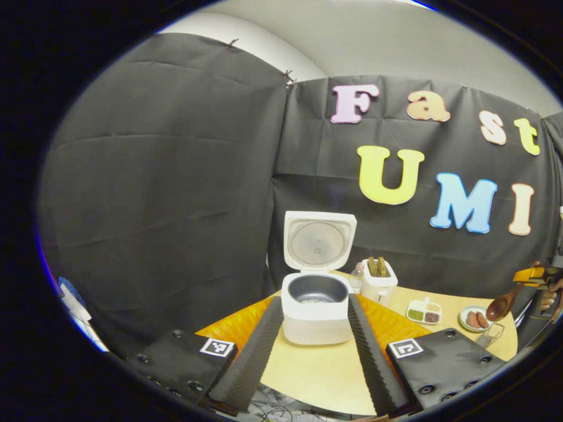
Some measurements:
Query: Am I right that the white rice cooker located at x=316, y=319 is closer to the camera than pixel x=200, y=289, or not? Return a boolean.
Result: true
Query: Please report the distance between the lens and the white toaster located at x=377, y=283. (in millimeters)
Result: 604 millimetres
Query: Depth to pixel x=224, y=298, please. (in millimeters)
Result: 1024 millimetres
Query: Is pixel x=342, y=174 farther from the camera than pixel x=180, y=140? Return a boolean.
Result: true
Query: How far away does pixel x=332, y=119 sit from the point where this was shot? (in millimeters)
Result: 1080 millimetres
